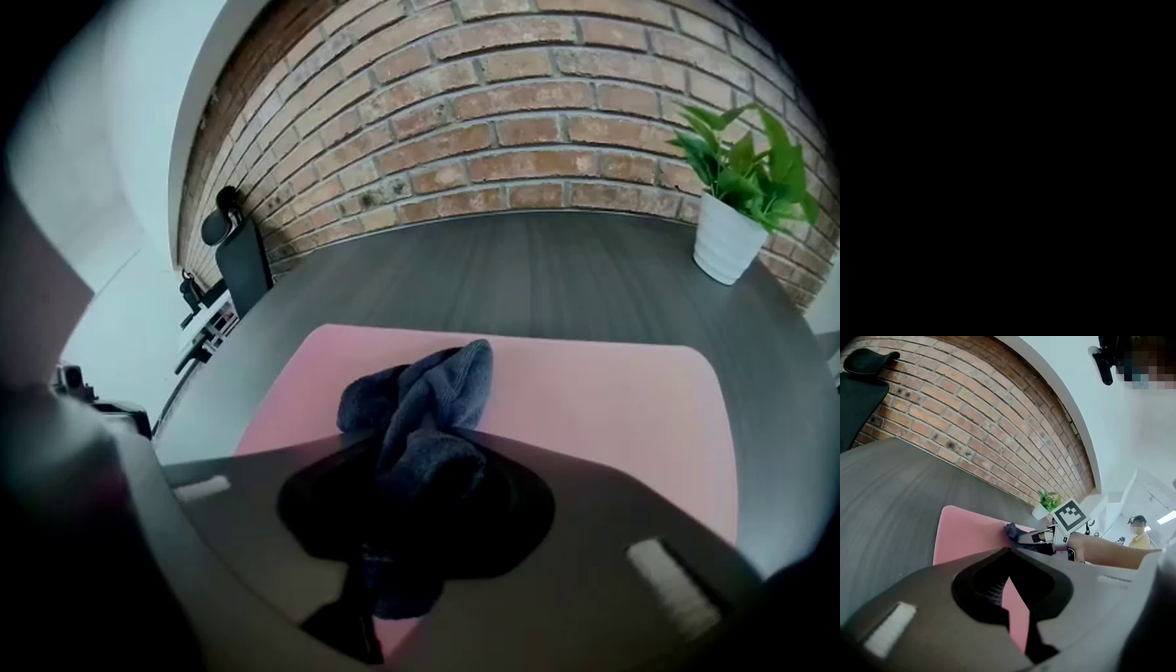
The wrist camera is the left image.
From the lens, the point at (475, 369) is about 124 mm away.
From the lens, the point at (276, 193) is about 483 mm away.
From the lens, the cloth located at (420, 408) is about 104 mm away.
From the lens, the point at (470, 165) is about 305 mm away.
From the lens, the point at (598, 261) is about 186 mm away.
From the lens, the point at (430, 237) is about 354 mm away.
